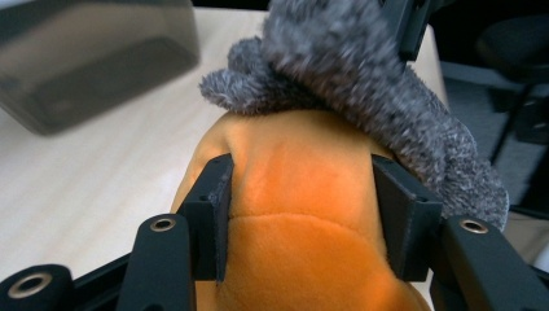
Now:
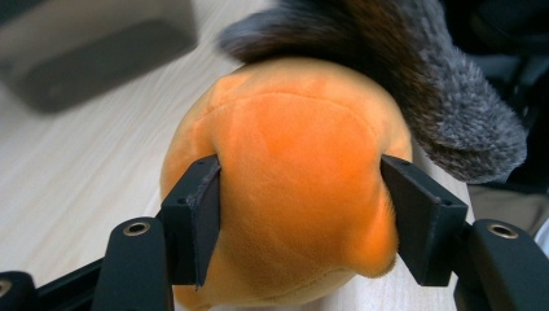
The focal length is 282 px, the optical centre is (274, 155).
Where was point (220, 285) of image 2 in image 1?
out of view
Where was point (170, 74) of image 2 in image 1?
[170, 94]
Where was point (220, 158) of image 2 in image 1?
moved
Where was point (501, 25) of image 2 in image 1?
[508, 51]
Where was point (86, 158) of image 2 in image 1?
[82, 182]
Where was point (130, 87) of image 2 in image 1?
[130, 107]
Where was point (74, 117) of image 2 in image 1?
[73, 138]
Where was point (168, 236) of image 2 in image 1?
on the gripper
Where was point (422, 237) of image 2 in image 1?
on the gripper
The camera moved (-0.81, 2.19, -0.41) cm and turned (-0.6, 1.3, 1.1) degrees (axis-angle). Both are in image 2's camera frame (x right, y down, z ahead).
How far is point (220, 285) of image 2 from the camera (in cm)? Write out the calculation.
Match in image 1: out of view, so can't triangulate
Estimated depth ≈ 9.8 cm
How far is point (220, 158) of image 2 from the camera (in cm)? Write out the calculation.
Match in image 1: it moved, so can't triangulate
Estimated depth ≈ 9.4 cm
